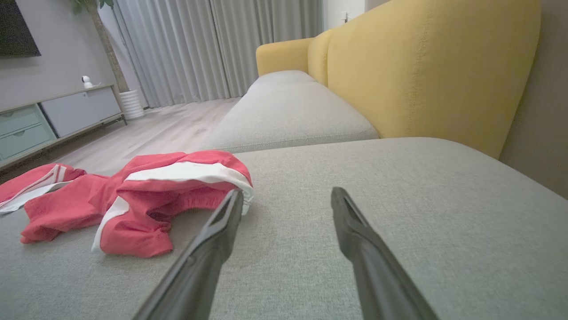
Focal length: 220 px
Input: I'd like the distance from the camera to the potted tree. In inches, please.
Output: ~116.6 inches
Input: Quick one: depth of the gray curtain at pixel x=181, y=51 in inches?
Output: ~132.4 inches
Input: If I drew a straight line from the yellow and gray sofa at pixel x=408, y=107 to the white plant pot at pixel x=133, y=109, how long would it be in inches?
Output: ~137.7 inches
